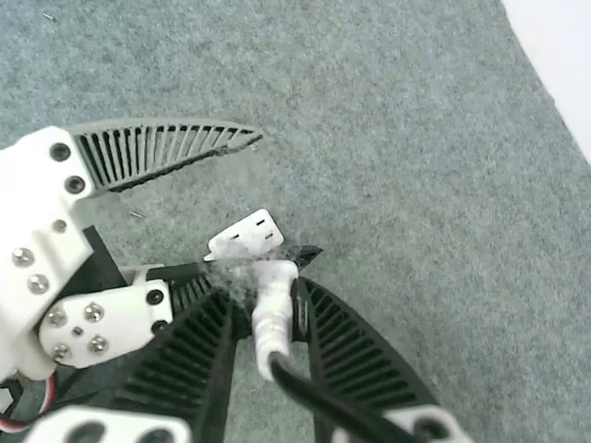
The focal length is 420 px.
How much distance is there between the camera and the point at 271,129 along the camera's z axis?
332 millimetres

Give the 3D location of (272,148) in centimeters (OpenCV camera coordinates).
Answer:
(-2.5, -5.9, 33.1)

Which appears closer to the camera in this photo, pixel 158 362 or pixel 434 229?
pixel 158 362

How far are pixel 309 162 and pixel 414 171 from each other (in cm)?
8.8

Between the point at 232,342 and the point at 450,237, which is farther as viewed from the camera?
the point at 450,237

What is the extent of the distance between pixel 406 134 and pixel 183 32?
198mm

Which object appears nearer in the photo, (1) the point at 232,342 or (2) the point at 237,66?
(1) the point at 232,342

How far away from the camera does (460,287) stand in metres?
0.340

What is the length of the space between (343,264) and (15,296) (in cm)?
23.7

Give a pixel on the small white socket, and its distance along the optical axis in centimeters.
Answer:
(243, 236), 30.1 centimeters

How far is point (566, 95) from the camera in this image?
37.4 cm

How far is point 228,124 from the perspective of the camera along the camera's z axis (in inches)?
6.32

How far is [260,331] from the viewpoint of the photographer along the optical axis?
0.112 meters

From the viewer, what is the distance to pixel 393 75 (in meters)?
0.357

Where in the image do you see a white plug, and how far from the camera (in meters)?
[268,317], 0.115 meters

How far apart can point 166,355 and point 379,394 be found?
0.048 meters

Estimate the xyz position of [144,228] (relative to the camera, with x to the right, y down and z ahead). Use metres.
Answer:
(-0.117, 0.005, 0.306)

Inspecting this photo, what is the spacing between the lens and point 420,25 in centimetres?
36.9

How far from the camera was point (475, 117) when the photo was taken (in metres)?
0.364
